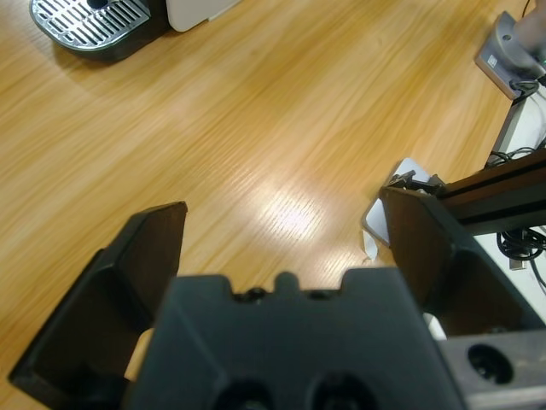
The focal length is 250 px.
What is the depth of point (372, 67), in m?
0.330
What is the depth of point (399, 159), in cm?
31.3
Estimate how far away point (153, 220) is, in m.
0.092
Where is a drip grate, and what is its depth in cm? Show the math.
Pixel: (90, 21)
Opposite edges: (37, 24), (140, 24)
Apparent span = 140 - 37 = 103 px
Physical span ≈ 8.3 cm
Distance = focal length × physical span / apparent span = 250 × 8.3 / 103 = 20.1 cm
